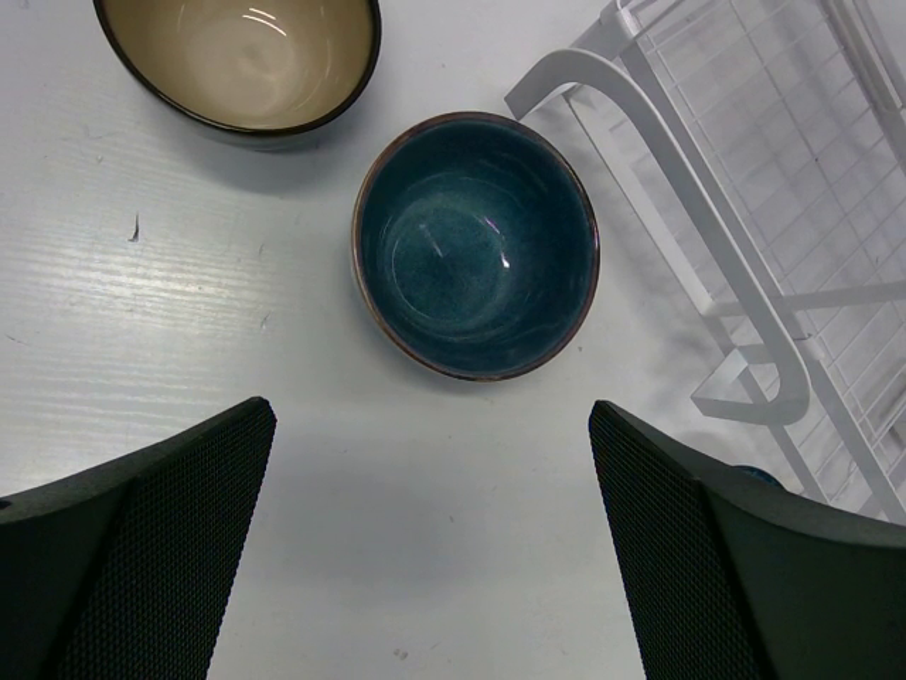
As a diptych made by cutting this image in two, which panel shows the part of the gold-inside bowl @ (252, 67), right or left?
Answer:
left
In a horizontally flipped print of this photo, which half, right or left, should you tell a friend to check for the part of the gold-inside bowl @ (252, 67)?
Answer:
right
